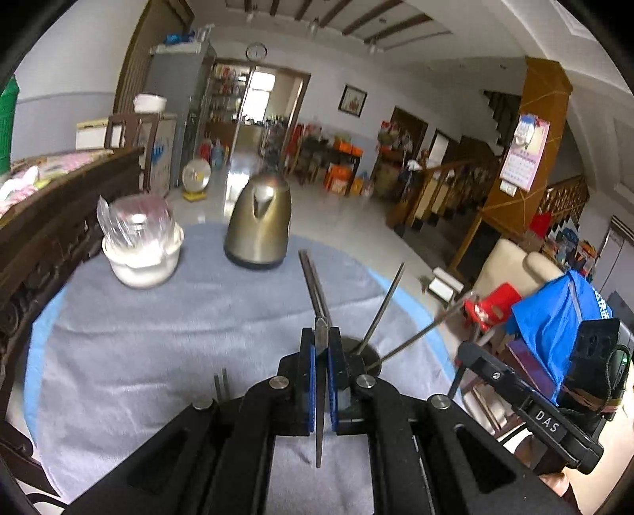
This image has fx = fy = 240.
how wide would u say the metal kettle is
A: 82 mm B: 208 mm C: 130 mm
C: 130 mm
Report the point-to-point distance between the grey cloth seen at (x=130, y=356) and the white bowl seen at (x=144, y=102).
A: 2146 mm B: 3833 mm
A: 2146 mm
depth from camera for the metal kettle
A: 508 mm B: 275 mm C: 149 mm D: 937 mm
A: 508 mm
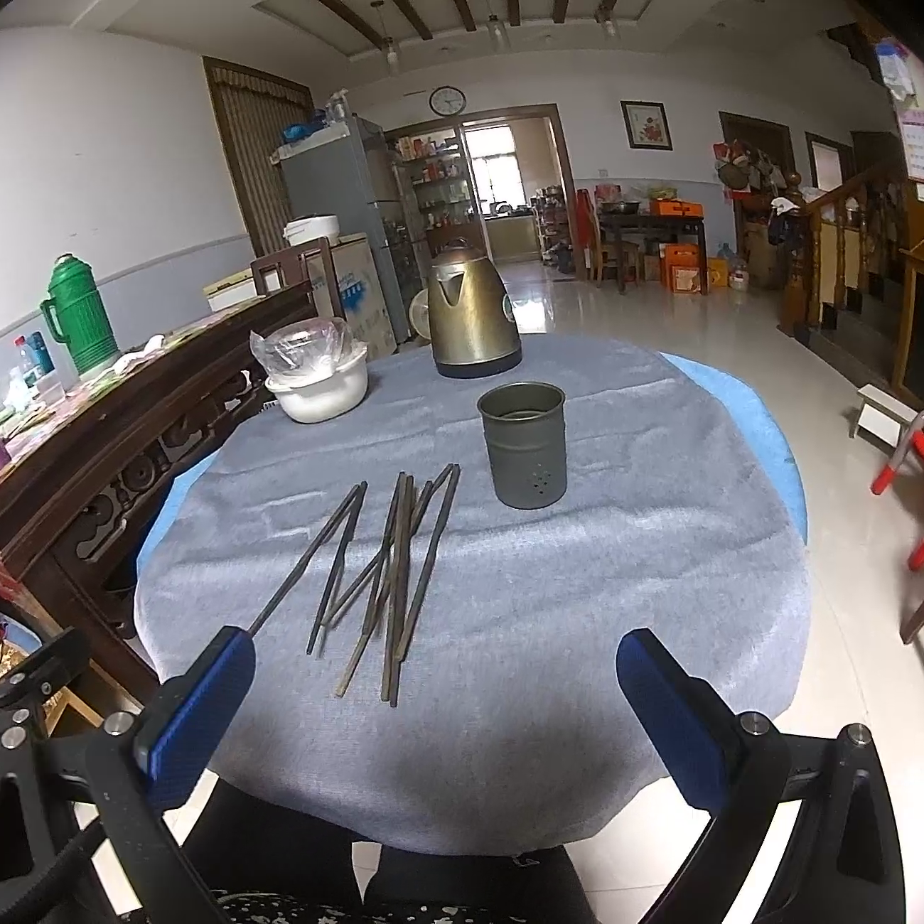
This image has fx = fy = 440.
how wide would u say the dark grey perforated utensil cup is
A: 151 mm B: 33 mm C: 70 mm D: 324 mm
C: 70 mm
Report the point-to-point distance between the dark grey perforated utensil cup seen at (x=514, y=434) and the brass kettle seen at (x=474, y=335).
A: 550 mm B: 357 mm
B: 357 mm
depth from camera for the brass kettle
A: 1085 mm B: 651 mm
B: 651 mm
